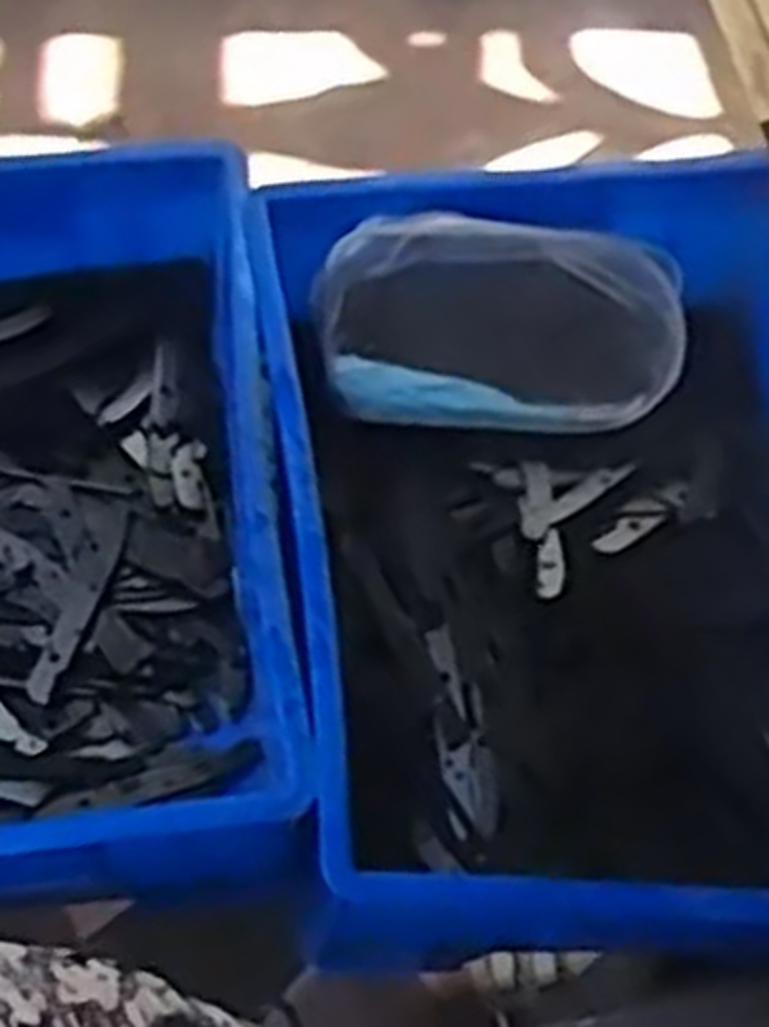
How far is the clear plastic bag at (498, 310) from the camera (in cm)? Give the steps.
Endpoints: (312, 313), (688, 334)
Real size ≈ 20.7 cm
Apparent size = sqrt((688 - 312)^2 + (334 - 313)^2) = 377 px
Focal length ≈ 1470 px
Distance from the camera = focal length * real size / apparent size = 1470 * 20.7 / 377 = 80.7 cm
